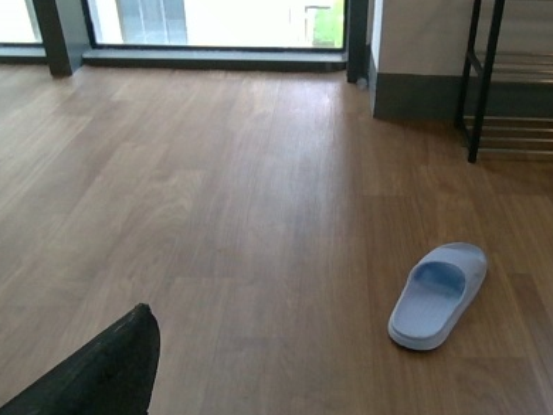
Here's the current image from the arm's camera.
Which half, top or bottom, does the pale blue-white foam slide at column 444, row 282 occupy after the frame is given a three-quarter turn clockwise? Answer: top
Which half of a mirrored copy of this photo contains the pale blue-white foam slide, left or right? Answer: left
